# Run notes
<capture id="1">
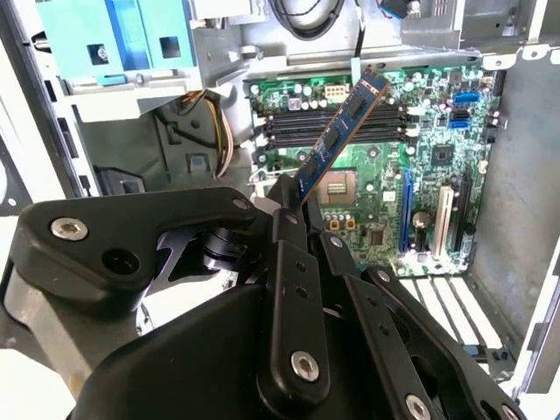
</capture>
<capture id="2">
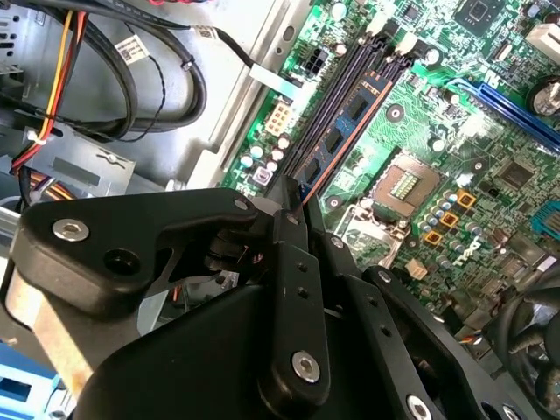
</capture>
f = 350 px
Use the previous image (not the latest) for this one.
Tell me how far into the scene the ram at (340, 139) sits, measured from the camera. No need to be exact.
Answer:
14 centimetres.
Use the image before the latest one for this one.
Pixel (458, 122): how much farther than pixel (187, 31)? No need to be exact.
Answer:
15 centimetres.
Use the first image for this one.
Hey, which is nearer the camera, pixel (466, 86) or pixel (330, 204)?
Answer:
Pixel (466, 86).
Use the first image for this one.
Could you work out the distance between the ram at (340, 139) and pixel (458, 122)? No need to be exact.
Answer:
26 centimetres.
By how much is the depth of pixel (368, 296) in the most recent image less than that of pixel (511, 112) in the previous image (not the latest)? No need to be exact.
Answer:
23 centimetres.
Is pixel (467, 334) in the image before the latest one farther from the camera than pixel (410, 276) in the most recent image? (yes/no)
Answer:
Yes.
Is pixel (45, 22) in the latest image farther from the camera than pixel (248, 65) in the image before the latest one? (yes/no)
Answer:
No.
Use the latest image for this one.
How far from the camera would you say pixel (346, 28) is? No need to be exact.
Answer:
21 centimetres.
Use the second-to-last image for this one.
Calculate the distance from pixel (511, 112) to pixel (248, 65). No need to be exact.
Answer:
25 centimetres.
